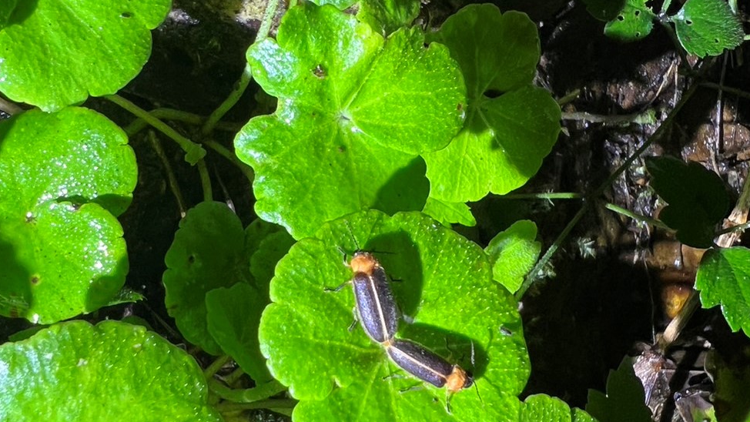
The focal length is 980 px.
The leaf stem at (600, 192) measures 0.1 centimeters across.
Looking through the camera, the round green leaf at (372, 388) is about 11.4 centimeters away.
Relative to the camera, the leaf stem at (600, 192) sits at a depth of 15.9 centimeters.
